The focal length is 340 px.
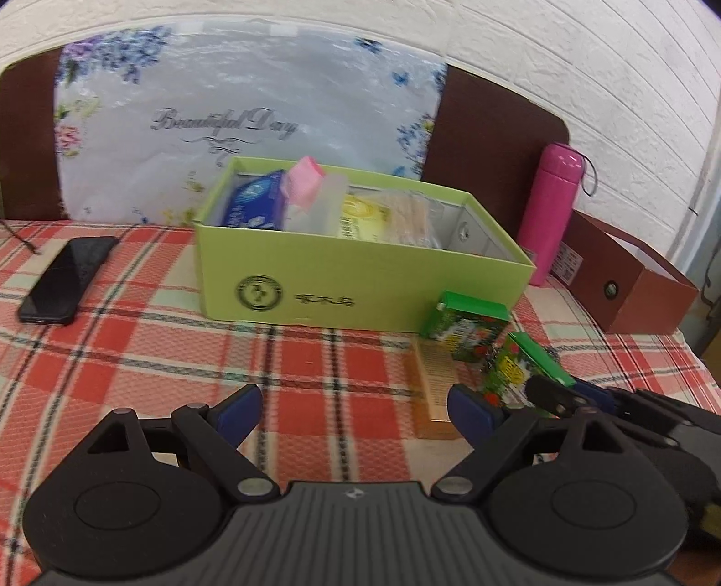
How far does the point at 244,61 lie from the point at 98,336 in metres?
0.304

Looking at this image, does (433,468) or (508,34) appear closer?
(433,468)

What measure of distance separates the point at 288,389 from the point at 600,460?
19.8 cm

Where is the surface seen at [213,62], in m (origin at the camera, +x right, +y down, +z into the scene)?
(-0.156, -0.251, 0.278)

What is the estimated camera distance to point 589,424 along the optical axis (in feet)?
0.248

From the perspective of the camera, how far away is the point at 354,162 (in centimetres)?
37.2

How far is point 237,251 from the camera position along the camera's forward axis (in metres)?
0.219

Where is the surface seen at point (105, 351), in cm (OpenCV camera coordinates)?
(-19.2, 4.2, 19.9)

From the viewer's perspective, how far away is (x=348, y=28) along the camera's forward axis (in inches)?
11.71

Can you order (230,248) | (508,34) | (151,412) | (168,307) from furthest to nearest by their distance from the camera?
(508,34), (168,307), (230,248), (151,412)

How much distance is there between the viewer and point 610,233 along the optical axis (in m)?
0.497

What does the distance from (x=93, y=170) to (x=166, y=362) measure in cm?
30.5

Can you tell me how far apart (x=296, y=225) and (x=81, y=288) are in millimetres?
211

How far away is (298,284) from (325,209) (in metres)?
0.087

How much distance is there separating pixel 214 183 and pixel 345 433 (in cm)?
31.6

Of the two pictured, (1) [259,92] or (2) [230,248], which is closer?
(2) [230,248]

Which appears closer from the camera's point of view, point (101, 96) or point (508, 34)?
point (101, 96)

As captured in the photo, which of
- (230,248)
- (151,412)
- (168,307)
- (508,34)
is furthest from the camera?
(508,34)

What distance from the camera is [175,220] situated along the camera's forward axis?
0.378m

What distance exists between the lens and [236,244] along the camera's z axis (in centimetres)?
21.6

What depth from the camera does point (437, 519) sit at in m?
0.048

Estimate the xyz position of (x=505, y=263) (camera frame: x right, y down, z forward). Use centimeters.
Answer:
(11.9, -2.5, 25.9)

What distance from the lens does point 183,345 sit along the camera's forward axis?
0.744 ft
